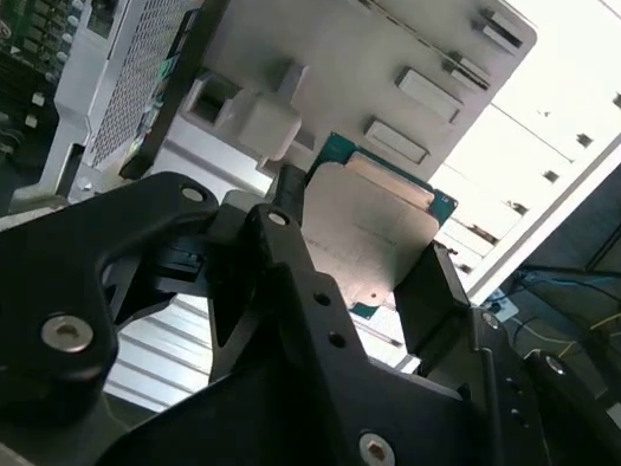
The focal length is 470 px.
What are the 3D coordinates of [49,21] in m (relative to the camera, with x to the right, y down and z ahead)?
(-0.193, -0.156, 0.355)

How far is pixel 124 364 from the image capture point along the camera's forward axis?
53.9 cm

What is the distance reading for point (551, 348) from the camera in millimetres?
1542

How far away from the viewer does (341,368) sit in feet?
0.23

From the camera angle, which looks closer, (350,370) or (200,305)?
(350,370)

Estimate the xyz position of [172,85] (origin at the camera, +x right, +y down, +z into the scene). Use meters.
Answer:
(-0.109, -0.116, 0.377)

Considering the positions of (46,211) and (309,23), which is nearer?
(46,211)

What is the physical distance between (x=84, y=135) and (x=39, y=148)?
6.27 inches

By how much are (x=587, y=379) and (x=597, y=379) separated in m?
0.03

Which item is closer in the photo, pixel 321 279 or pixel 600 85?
pixel 321 279

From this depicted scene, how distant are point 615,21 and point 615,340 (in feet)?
4.85

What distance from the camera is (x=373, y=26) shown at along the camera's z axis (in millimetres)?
358

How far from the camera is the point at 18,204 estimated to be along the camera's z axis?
10.81 inches

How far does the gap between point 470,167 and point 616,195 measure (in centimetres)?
110.0

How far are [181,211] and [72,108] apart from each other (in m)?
0.17

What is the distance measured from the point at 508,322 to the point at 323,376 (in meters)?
1.59

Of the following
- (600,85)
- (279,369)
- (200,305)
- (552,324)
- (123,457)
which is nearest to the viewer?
(123,457)

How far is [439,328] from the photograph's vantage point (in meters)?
0.12

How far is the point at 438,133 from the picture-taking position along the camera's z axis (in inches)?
15.47

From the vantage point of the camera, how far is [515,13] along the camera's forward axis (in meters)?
0.35

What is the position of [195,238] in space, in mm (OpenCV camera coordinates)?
(-24, 1, 101)

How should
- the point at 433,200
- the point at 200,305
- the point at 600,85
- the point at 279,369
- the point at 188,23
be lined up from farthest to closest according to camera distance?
the point at 200,305 > the point at 600,85 > the point at 188,23 > the point at 433,200 > the point at 279,369

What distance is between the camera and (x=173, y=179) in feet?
0.35
